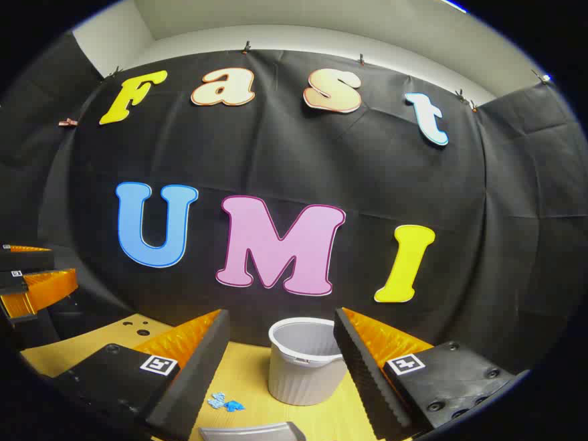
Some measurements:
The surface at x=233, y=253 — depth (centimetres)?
Close to 64.2 centimetres.
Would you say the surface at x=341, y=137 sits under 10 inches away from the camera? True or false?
false
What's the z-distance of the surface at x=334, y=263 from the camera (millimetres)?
The camera is 654 millimetres from the surface at x=334, y=263.
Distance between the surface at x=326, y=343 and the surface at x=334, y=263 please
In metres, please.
That's roughly 0.282 metres.
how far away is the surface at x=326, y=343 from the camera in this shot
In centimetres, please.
It's roughly 48.7 centimetres from the lens.
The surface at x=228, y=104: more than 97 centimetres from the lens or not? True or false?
false
